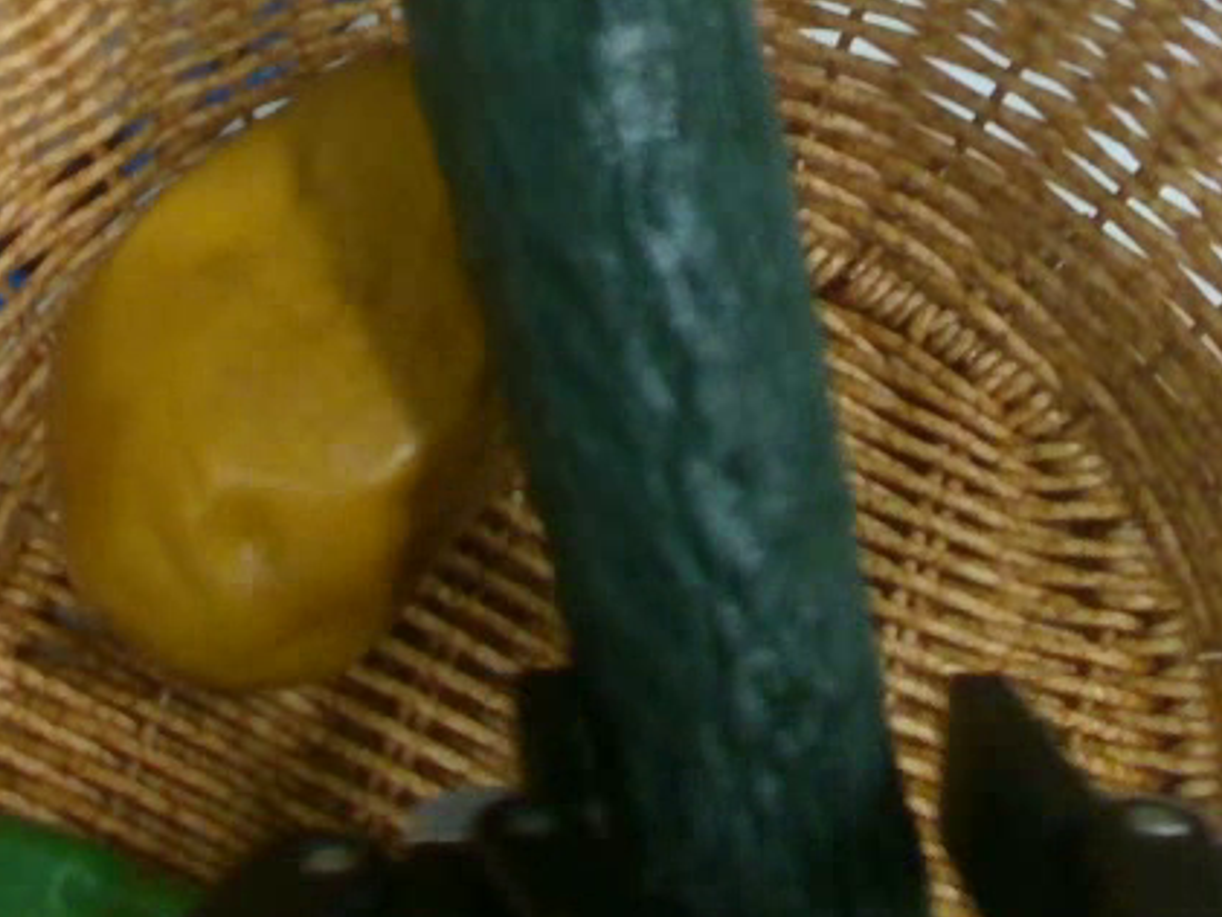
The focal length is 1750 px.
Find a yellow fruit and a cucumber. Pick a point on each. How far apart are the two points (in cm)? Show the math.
Yellow fruit: pixel (274, 399), depth ~ 21.0 cm
Cucumber: pixel (590, 73), depth ~ 16.8 cm
Difference across the image ~ 4.6 cm
Depth difference = 21.0 - 16.8 = 4.2 cm
Total distance = sqrt(difference across the image**2 + depth difference**2) = sqrt(4.6**2 + 4.2**2) = 6.2 cm
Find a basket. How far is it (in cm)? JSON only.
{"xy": [1087, 24], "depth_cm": 23.6}
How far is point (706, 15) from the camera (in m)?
0.171
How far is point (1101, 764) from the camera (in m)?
0.246
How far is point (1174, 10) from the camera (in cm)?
22.7
